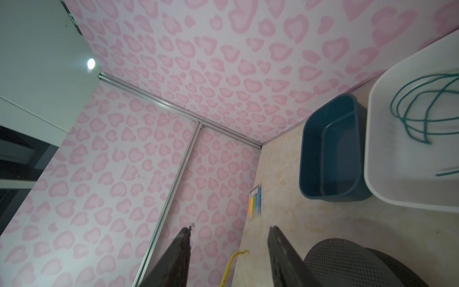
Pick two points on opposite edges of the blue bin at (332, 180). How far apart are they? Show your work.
Physical size ≈ 25.1 cm
Edge pixels: (329, 101), (336, 201)
Size in the image = √((336 - 329)² + (201 - 101)²) = 100 px
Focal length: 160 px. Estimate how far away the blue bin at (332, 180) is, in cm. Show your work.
Distance from the camera = focal length × physical size / size in the image = 160 × 25.1 / 100 = 40.2 cm
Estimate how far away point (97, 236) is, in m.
0.705
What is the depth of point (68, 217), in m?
0.693
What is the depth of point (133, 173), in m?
0.801
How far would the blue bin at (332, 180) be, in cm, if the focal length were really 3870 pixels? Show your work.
Distance from the camera = focal length × physical size / size in the image = 3870 × 25.1 / 100 = 971.4 cm
